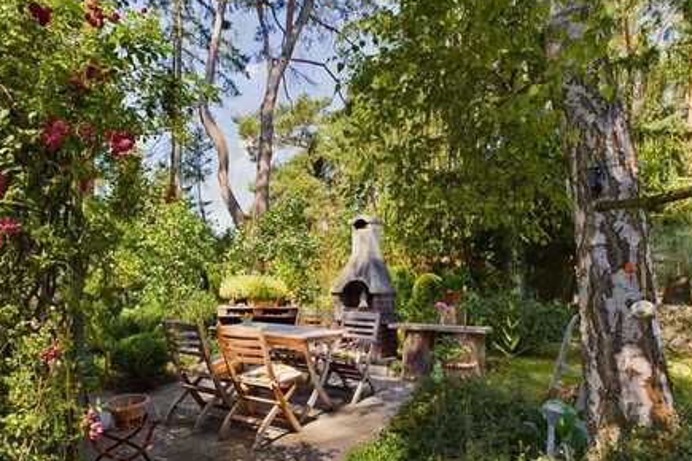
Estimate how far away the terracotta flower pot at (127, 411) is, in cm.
306.6
